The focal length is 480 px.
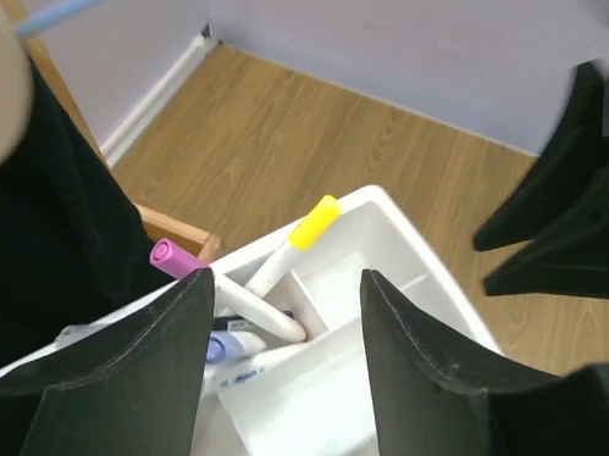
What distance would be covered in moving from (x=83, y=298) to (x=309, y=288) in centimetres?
13.5

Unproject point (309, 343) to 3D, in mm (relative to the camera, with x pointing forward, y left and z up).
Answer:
(241, -3, -58)

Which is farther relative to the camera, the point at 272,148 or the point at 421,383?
the point at 272,148

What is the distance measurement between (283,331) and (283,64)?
0.594 m

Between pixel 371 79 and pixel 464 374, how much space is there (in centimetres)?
69.9

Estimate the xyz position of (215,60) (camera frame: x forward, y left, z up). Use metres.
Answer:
(0.710, 0.133, 0.251)

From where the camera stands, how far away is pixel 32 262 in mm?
220

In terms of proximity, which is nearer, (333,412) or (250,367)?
(250,367)

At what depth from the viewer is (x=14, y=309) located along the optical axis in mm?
238

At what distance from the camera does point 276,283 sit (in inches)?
10.41

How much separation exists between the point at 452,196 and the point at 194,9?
0.468 metres

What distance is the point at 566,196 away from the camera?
0.870 ft

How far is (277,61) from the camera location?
764mm

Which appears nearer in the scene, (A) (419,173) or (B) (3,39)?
(B) (3,39)

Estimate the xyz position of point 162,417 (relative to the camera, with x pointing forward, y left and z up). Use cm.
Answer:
(9.6, 2.8, -3.8)

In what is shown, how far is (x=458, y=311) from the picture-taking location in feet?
0.807

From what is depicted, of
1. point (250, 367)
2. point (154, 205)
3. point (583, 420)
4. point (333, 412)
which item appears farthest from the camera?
point (154, 205)

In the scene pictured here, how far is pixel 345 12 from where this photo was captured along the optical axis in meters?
0.650

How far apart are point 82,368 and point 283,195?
52.1 centimetres

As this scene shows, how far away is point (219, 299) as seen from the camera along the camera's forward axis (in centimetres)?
24.4

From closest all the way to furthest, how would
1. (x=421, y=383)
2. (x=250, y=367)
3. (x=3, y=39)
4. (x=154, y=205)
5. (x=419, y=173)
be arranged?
(x=421, y=383) → (x=3, y=39) → (x=250, y=367) → (x=154, y=205) → (x=419, y=173)

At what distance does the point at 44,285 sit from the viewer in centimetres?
23.4

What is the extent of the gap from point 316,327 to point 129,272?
0.322 feet
